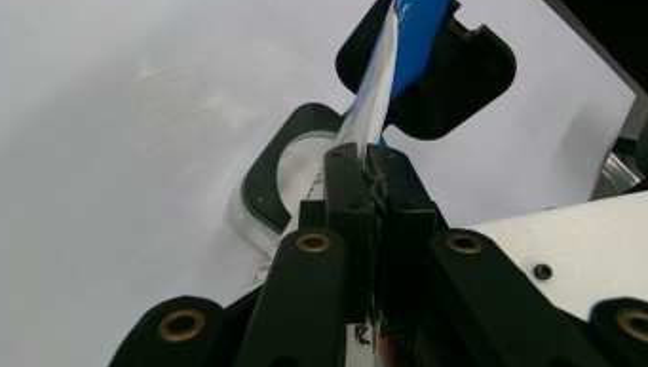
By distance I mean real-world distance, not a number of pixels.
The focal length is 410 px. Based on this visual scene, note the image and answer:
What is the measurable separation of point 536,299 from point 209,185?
0.247 meters

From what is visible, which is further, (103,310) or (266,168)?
(103,310)

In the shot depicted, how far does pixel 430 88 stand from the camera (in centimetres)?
20.6

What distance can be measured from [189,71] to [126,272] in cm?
14.4

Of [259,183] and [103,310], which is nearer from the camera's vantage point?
[259,183]

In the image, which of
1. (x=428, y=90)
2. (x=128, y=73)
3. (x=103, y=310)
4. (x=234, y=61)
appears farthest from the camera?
(x=234, y=61)

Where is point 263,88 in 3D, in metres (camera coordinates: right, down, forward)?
(-0.046, -0.072, 0.311)

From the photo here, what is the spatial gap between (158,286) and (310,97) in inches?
6.85

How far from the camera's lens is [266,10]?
328mm

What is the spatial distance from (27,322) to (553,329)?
269 mm

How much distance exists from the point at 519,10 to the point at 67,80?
1.396 feet

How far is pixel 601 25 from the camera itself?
986 millimetres

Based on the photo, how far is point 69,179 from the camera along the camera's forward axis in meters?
0.252

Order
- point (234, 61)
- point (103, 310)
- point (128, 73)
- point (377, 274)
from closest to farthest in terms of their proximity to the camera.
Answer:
point (377, 274)
point (103, 310)
point (128, 73)
point (234, 61)

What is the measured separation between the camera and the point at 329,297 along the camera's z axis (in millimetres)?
63

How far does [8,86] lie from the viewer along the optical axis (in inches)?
9.92

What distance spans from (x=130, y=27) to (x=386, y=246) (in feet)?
0.916

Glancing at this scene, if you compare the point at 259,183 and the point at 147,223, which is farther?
the point at 147,223

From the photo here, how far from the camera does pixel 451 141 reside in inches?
14.19

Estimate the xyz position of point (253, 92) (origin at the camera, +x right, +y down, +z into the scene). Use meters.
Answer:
(-0.053, -0.069, 0.308)

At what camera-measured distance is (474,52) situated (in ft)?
0.614

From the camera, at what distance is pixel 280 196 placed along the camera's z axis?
0.693 feet

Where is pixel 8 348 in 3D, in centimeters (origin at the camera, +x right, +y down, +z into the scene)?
(-17.2, 9.0, 22.4)
